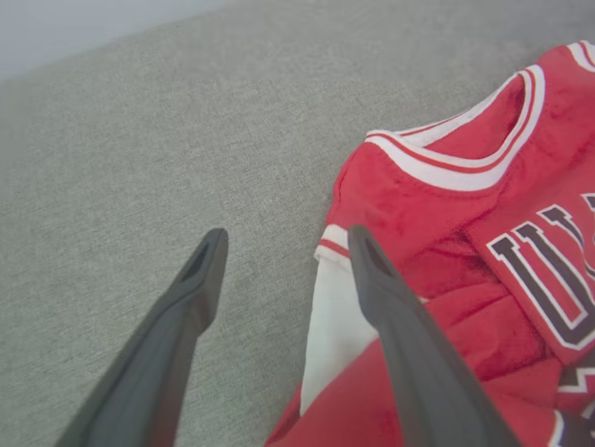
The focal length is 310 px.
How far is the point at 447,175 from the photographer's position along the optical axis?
0.173 metres

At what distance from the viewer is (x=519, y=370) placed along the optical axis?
5.13 inches

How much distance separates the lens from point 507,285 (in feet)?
0.484

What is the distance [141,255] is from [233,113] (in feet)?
0.407

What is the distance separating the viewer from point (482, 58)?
0.250 meters

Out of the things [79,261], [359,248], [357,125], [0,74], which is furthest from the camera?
[0,74]

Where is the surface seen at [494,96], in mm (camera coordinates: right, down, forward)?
(136, -88, 201)

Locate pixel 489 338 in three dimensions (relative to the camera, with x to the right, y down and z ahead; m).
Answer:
(0.086, 0.051, 0.134)

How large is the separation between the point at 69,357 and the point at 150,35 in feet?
0.985

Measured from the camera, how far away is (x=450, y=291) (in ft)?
0.503

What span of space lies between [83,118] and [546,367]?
0.346 m

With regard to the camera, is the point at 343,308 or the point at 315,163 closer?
the point at 343,308

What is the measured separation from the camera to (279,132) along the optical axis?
225 mm

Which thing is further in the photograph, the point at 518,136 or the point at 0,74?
the point at 0,74

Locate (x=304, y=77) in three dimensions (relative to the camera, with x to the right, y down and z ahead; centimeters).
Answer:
(0.6, -12.1, 24.8)

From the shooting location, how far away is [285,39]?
27.4cm

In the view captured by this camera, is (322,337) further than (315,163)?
No

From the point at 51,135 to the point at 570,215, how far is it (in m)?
0.367

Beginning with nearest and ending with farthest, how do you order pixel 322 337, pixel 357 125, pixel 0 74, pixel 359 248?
1. pixel 359 248
2. pixel 322 337
3. pixel 357 125
4. pixel 0 74

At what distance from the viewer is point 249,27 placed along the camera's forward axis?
0.289 meters

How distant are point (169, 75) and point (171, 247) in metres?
0.165

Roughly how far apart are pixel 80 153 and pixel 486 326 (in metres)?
0.288

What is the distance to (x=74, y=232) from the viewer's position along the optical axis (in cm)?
20.1
